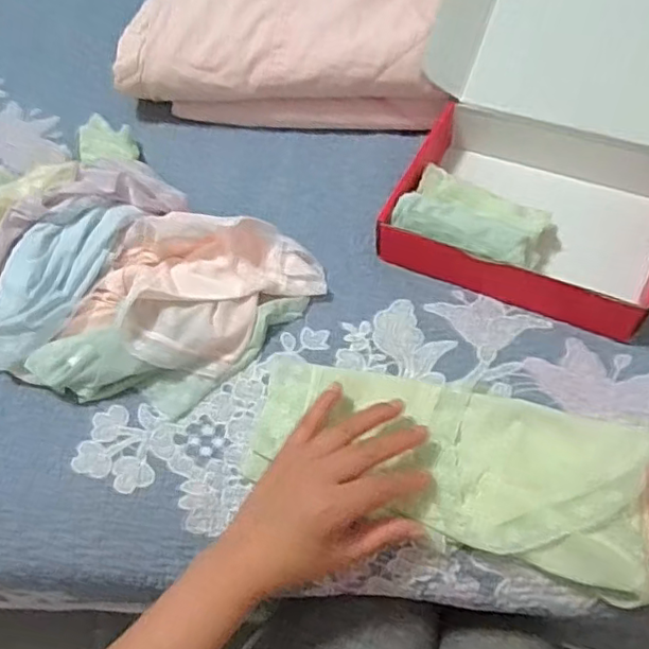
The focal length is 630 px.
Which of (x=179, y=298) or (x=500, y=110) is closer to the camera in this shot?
(x=179, y=298)

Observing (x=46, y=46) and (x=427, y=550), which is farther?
(x=46, y=46)

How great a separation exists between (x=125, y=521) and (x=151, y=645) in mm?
100

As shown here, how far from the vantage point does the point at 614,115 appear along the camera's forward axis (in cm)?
55.5

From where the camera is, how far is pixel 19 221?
47.3 cm

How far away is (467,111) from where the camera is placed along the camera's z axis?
0.586 metres

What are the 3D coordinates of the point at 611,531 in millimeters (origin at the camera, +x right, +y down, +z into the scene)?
(182, 135, 430)

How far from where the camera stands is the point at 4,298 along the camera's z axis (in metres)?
0.453

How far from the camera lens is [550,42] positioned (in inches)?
21.77

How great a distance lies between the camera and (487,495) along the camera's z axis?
43.4 centimetres

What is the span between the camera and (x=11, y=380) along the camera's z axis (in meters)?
0.476

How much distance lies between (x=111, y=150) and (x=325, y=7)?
0.759ft

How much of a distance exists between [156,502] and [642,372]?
363 millimetres

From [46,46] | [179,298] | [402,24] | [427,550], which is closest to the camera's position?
[427,550]

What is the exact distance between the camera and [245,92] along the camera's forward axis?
58.4 centimetres

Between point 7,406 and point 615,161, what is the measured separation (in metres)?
0.540

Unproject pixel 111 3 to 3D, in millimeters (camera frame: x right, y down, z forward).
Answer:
(-249, -372, 712)

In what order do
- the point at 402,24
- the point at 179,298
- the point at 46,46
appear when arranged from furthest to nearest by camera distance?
the point at 46,46, the point at 402,24, the point at 179,298

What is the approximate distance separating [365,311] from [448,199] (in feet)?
0.372

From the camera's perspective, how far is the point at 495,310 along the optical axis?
51.9cm

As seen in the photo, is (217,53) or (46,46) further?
(46,46)

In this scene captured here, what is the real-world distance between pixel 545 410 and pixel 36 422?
376 mm

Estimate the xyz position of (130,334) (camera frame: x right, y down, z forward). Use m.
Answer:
(-0.147, 0.008, 0.455)
